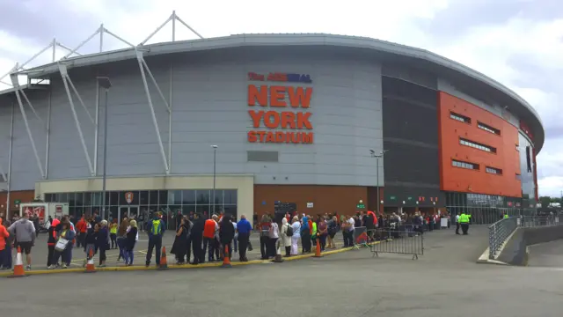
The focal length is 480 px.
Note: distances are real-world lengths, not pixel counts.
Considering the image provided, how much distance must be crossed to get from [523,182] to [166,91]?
61.5 metres

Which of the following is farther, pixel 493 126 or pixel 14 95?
pixel 493 126

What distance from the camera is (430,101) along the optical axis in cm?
4975

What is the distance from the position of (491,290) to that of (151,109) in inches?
1316

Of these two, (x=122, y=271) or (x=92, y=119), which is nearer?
(x=122, y=271)

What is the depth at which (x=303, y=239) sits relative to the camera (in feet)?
63.3

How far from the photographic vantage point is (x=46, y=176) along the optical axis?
4556 centimetres

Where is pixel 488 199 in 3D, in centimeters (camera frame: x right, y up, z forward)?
(2668, -527, 6156)

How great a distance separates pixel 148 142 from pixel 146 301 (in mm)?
33249

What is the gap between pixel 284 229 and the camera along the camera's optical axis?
18078 millimetres

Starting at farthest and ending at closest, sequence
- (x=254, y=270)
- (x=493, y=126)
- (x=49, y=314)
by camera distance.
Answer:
(x=493, y=126) > (x=254, y=270) > (x=49, y=314)

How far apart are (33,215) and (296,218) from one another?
2059 centimetres

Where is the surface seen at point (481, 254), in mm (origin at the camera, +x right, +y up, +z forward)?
(7700, -3706, 18391)

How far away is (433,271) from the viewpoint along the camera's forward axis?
13.9m

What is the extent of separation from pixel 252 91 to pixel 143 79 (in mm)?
8915

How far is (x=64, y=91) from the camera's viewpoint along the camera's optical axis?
45406mm

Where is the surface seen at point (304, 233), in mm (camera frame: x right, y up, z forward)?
(941, -3037, 19297)

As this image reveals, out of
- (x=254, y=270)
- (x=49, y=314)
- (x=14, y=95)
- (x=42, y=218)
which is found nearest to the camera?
(x=49, y=314)

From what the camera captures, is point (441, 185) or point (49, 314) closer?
point (49, 314)

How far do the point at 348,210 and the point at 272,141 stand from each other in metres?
8.90

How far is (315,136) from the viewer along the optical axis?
41125 millimetres

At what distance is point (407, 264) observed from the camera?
1587cm

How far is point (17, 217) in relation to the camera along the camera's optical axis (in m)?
24.5
